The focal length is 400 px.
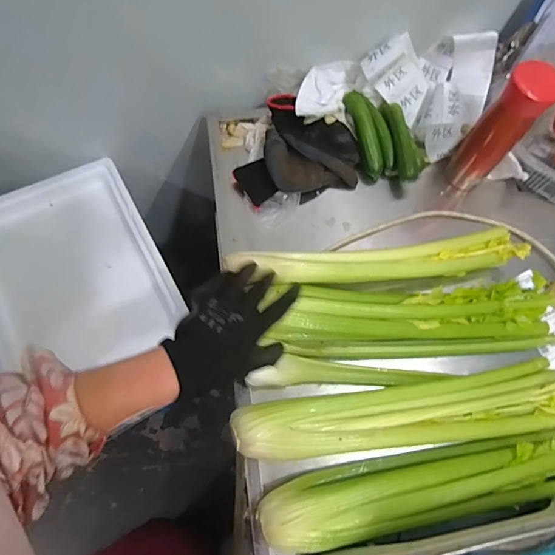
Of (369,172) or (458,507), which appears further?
(369,172)

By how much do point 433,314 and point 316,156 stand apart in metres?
0.29

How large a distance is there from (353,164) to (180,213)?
0.46 m

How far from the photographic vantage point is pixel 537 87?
0.49 m

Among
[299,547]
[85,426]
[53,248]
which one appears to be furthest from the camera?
[53,248]

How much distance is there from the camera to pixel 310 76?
634 millimetres

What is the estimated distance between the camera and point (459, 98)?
61.5 centimetres

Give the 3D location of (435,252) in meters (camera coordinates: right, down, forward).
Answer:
(0.221, -0.035, 0.566)

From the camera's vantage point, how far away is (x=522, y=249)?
56.2 cm

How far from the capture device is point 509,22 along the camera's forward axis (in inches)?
23.76

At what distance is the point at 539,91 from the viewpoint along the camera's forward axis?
493mm

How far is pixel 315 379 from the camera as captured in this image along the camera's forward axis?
21.08 inches

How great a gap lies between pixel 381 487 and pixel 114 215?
605 mm

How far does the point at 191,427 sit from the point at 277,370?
0.82m

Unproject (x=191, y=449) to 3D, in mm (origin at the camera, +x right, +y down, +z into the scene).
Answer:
(-258, 517, 1214)

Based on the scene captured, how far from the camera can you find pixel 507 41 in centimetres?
61.3

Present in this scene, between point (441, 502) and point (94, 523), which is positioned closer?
point (441, 502)

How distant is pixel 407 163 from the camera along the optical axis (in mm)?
625

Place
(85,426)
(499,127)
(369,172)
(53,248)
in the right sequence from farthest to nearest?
(53,248) → (369,172) → (499,127) → (85,426)

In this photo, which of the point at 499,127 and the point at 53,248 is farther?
the point at 53,248

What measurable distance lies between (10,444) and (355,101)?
614 mm

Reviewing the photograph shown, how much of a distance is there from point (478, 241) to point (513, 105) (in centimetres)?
18.2

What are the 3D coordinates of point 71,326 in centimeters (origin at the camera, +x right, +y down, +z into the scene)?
(-35.2, 8.3, 69.1)
